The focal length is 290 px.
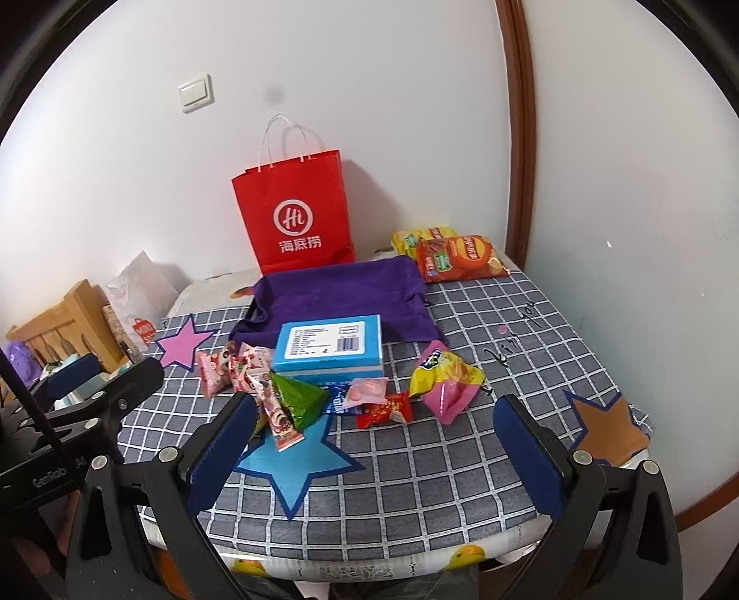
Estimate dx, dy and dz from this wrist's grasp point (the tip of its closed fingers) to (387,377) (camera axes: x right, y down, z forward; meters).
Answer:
(0.017, 0.053, 0.266)

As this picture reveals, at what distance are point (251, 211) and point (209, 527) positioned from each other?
57.4 cm

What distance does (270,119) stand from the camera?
1.682 feet

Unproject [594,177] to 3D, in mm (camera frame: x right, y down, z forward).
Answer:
(448, -280, 401)

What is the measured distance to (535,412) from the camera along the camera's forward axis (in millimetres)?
323

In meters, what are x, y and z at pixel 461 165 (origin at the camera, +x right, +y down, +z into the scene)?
(0.223, -0.385, 0.641)

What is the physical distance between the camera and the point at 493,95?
518 millimetres

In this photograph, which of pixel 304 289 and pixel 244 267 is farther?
pixel 244 267

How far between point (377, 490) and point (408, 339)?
24.7cm

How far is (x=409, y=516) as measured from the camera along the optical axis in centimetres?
24.9

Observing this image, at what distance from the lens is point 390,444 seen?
320 millimetres

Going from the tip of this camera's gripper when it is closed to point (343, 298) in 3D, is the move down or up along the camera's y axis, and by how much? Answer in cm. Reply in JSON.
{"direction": "up", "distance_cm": 6.9}

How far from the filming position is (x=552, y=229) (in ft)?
1.966

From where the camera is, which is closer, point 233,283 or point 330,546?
point 330,546

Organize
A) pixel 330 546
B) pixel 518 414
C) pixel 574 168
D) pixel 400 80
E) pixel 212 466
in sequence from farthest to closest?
pixel 400 80 > pixel 574 168 > pixel 330 546 > pixel 518 414 > pixel 212 466

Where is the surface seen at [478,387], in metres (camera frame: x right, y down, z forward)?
(0.142, 0.101, 0.362)

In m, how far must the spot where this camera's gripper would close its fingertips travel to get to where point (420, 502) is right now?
0.220

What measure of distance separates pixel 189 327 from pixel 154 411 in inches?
9.16

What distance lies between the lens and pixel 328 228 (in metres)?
0.586

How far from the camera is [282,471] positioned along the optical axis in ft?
0.979

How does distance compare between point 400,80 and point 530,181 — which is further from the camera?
point 530,181

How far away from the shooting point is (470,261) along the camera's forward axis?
0.569m

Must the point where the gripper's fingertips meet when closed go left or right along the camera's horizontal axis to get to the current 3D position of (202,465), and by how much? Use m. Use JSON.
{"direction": "left", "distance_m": 0.052}

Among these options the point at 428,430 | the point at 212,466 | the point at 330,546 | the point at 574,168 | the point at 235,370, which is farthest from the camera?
the point at 574,168

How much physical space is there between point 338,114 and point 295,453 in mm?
671

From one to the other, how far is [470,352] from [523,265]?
0.513 m

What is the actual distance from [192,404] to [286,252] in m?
0.382
